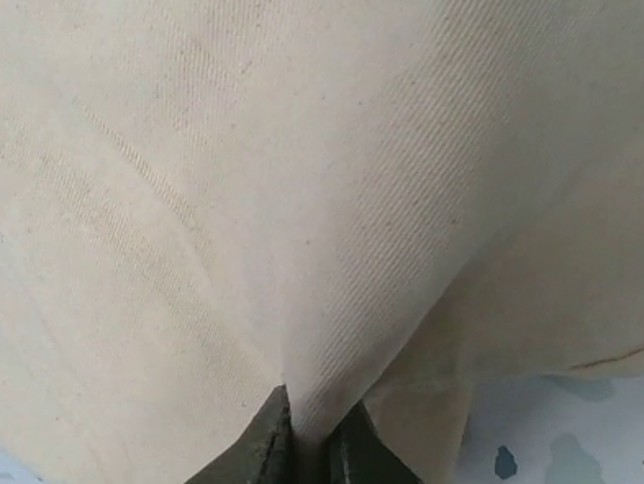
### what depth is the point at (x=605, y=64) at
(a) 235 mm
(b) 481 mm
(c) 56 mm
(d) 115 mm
d

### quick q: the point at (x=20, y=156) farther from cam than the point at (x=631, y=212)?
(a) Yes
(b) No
a

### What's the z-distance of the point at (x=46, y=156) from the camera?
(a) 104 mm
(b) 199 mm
b

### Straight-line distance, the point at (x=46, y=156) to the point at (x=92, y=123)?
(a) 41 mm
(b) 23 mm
b

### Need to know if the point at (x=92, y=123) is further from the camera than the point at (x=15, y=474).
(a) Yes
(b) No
b

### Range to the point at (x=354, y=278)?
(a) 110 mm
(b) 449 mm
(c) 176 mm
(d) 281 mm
a

